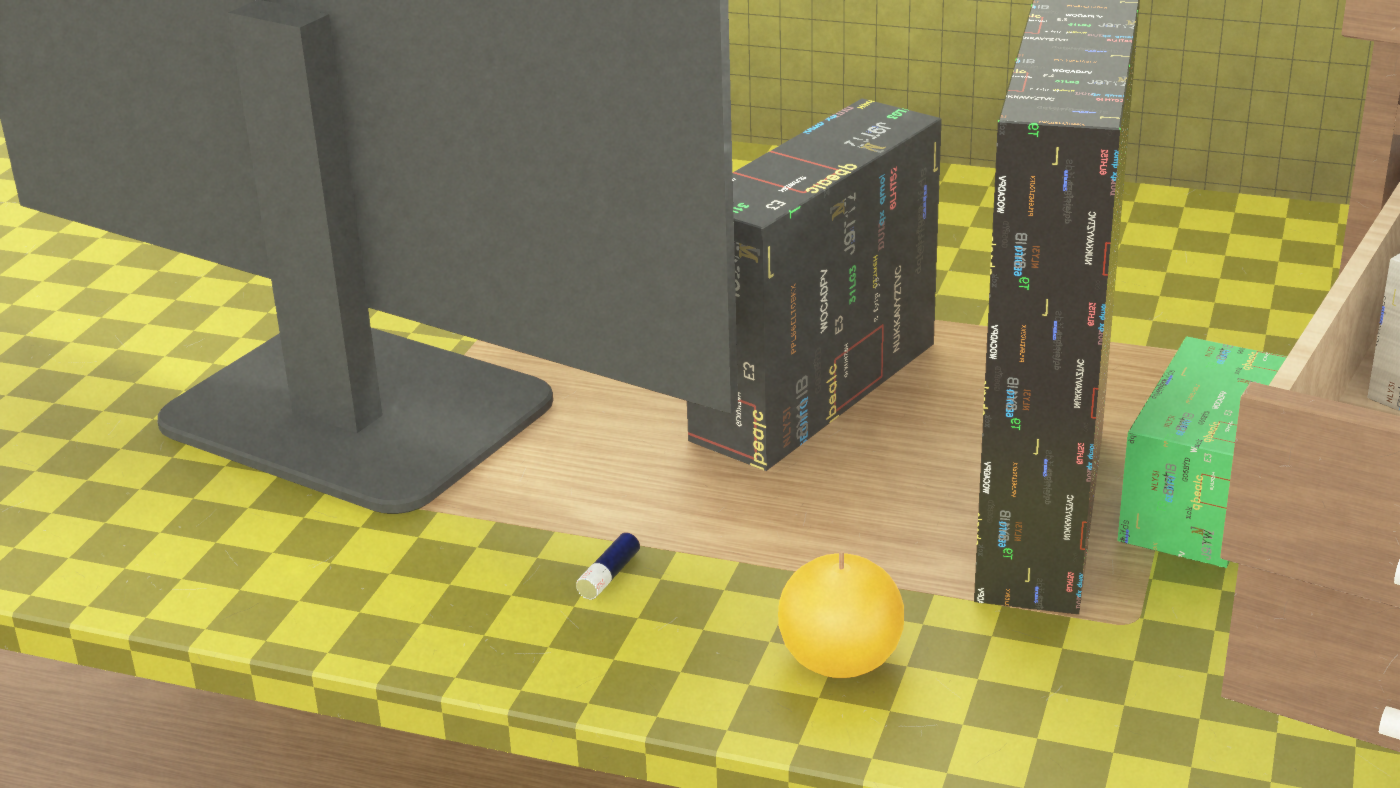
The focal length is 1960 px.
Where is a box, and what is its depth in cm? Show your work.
Location: (1052, 299)
Endpoints: (989, 297), (1112, 307)
Size in pixels = √((1112 - 989)² + (307 - 297)²) = 123 px
Physical size ≈ 6.1 cm
Distance from the camera = focal length × physical size / size in pixels = 1960 × 6.1 / 123 = 97.2 cm
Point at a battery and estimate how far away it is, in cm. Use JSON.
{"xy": [607, 566], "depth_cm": 110.6}
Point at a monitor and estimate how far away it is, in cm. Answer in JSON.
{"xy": [400, 205], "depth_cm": 116.7}
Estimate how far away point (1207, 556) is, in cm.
110.9
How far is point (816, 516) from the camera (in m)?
1.165
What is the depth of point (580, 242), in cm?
110.2
